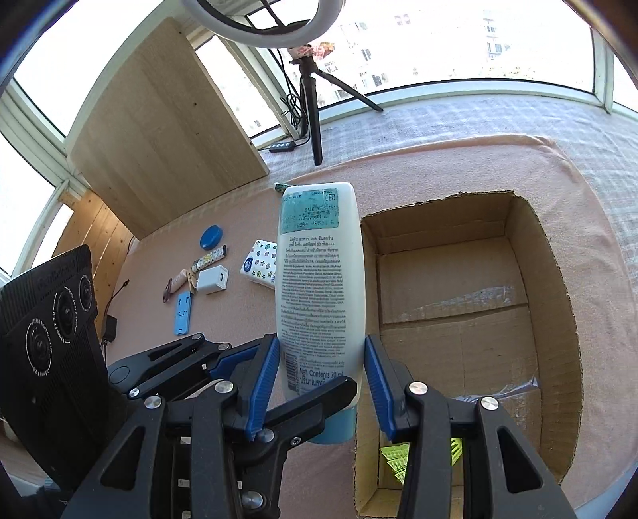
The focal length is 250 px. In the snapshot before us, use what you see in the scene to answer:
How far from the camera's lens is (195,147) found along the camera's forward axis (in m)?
0.403

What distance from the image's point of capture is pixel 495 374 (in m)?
0.164

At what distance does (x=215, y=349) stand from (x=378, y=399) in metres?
0.094

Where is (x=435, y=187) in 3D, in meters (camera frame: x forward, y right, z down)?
(0.279, 0.149, -0.116)

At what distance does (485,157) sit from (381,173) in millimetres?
163

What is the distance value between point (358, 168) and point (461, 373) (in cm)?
31.2

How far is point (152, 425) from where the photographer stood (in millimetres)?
53

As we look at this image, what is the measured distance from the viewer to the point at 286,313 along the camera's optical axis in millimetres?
115

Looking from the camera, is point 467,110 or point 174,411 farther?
point 467,110

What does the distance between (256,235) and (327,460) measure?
0.327 m

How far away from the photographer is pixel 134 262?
1.975 ft

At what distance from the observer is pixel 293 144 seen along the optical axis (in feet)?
1.514

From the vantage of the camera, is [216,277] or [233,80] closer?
[216,277]

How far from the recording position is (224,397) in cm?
7.1

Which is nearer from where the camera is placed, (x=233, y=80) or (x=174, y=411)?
(x=174, y=411)

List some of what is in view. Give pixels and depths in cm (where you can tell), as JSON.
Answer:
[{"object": "open cardboard box", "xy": [554, 319]}, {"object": "tube", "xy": [319, 279], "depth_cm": 10.7}, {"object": "blue strip", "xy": [183, 313], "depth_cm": 36.9}]

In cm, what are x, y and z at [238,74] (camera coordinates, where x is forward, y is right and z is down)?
(37.0, -17.5, -43.3)

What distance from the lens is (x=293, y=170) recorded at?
0.425 metres
